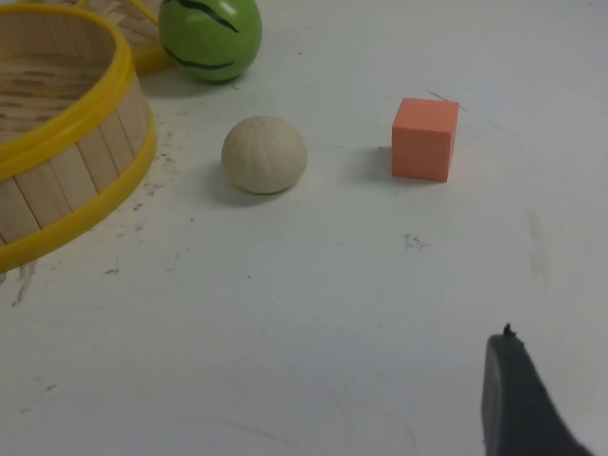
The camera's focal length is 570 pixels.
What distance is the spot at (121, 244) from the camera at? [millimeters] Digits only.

329

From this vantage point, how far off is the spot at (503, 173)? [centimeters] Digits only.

34.4

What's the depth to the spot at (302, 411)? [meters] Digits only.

0.240

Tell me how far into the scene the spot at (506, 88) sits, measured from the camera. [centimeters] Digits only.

41.6

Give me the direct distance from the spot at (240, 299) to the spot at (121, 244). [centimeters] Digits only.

8.4

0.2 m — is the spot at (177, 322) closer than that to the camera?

No.

